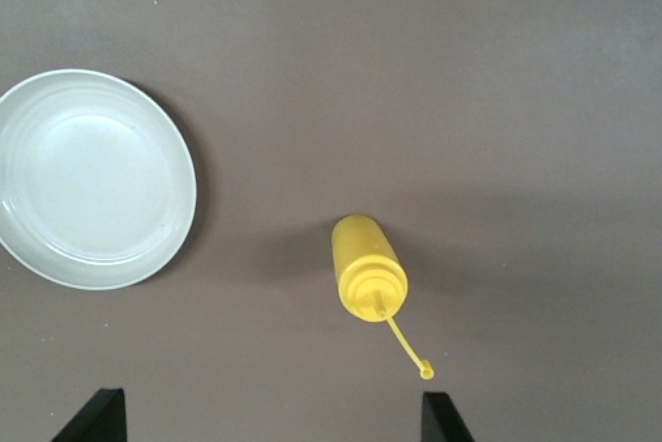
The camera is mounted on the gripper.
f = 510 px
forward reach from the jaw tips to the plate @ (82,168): 30.9 cm
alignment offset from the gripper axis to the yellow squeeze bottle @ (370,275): Right 5.1 cm / up 0.3 cm
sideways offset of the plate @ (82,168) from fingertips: Left 19.6 cm
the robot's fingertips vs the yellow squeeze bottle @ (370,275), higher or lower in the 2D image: Lower
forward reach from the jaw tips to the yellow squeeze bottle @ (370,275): 17.0 cm
